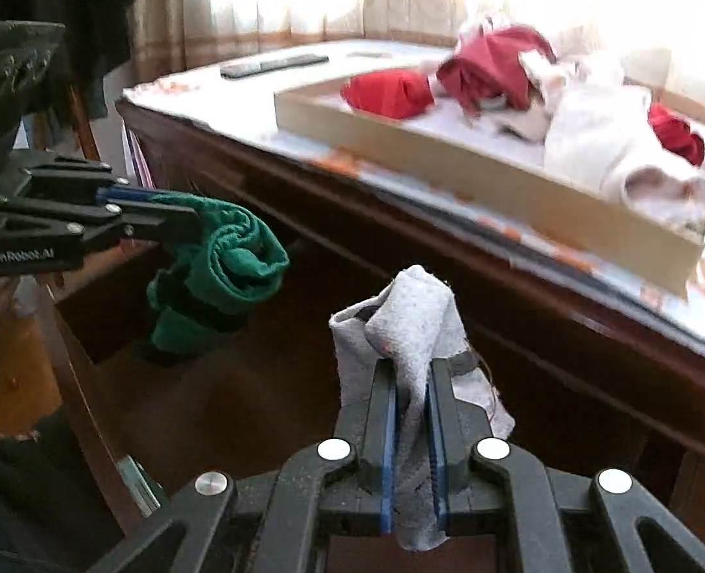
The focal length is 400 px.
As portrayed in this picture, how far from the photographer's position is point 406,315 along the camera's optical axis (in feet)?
0.387

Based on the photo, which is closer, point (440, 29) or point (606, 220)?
point (606, 220)

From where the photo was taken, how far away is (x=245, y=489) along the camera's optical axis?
0.073m

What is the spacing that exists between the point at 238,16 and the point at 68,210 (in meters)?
1.214

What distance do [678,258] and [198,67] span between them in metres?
1.672

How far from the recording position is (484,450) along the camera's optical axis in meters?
0.075

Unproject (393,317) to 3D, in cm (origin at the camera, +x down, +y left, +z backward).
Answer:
(0.9, -1.2, -11.8)

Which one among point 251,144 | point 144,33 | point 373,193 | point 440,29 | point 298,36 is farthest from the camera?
point 144,33

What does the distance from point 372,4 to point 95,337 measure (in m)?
0.908

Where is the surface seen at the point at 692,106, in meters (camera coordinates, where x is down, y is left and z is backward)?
(-0.311, -0.577, -0.448)

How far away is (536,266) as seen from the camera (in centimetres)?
17.1

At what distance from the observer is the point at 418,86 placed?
1.074 ft

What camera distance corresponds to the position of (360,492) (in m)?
0.071

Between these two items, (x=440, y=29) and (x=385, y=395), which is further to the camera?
(x=440, y=29)

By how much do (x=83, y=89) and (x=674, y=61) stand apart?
170.4cm

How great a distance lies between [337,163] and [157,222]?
0.121m

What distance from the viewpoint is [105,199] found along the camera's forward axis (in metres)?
0.205

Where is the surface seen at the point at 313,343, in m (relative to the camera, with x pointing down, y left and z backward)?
(0.054, 0.037, -0.376)

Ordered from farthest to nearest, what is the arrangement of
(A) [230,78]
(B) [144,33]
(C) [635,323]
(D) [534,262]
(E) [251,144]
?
(B) [144,33], (A) [230,78], (E) [251,144], (D) [534,262], (C) [635,323]

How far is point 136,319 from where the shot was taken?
1.093 ft

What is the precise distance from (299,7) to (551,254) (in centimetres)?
104.7

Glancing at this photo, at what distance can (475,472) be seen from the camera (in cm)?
7.4
